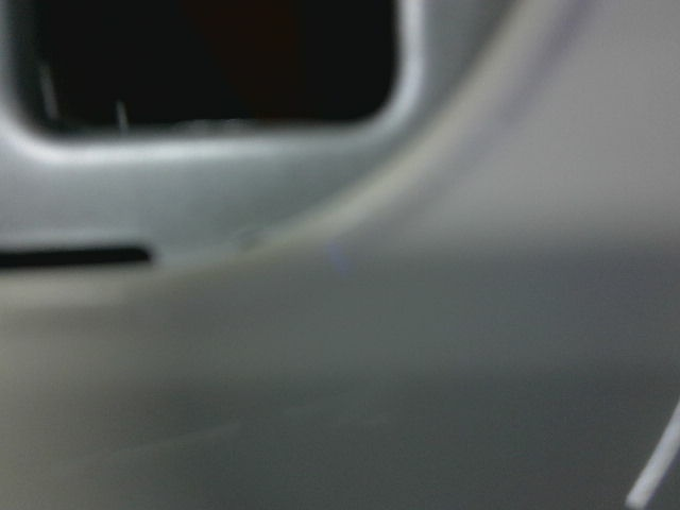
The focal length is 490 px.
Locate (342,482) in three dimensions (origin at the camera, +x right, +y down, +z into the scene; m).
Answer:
(-0.001, 0.083, 0.176)

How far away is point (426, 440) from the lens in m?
0.132

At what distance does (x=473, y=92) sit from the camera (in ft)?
0.572

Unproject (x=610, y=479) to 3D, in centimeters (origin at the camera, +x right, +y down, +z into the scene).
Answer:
(9.9, 8.5, 18.2)

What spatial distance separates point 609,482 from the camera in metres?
0.183

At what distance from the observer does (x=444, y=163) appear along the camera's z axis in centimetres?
17.6

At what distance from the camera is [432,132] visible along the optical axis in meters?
0.175

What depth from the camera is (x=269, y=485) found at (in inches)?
6.99

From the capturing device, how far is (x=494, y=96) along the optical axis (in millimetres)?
175

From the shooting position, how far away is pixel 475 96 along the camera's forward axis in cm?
17.4

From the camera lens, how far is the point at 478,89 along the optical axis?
0.573ft
